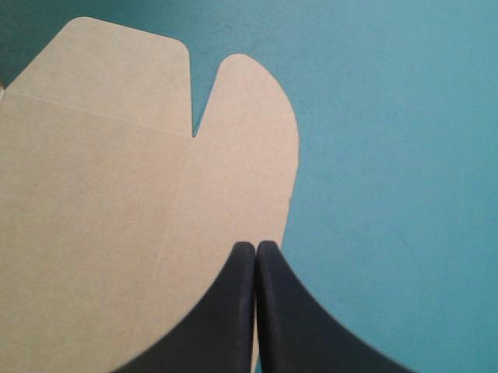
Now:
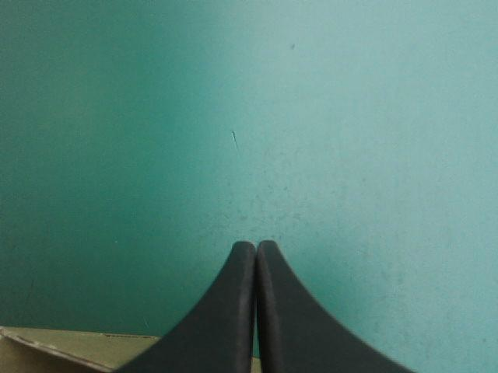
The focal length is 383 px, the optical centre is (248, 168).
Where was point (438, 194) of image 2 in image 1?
[385, 29]
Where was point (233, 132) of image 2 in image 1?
out of view
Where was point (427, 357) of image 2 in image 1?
[364, 120]
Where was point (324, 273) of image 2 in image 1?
[304, 65]
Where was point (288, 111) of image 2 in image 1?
out of view
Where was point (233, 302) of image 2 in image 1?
on the gripper
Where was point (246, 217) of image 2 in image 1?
[253, 22]
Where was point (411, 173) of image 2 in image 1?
[370, 14]
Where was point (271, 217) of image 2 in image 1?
[272, 25]
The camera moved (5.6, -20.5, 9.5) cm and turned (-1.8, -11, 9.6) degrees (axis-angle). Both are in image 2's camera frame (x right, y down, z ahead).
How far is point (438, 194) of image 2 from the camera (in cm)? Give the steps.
In image 1: (385, 29)
Lens distortion: small
Without the rotation = (385, 29) rotated by (1.8, 11, -9.6) degrees = (447, -28)
Parallax in y = -28 − 194 = -222 px
Pixels from centre = -28 − 168 = -196 px
Depth = (focal length × move down − pixels from centre × move ahead) / parallax = (383 × (-20.5) − (-196) × 9.5) / (-222) = (-7851.5 − (-1862)) / (-222) = -5989.5 / (-222) = 27.0 cm
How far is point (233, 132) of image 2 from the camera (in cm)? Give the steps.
In image 1: out of view, so can't triangulate
Estimated depth ≈ 30.9 cm
